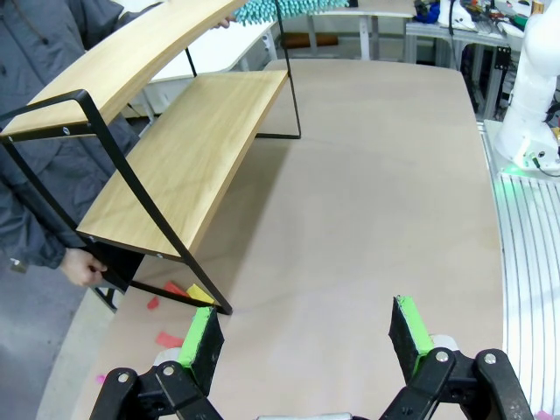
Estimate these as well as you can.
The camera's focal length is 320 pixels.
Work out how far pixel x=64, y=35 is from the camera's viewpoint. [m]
0.432 meters
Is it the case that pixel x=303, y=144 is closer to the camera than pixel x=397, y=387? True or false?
false
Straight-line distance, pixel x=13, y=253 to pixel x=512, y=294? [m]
1.005 meters
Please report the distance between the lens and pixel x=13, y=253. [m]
0.468 meters
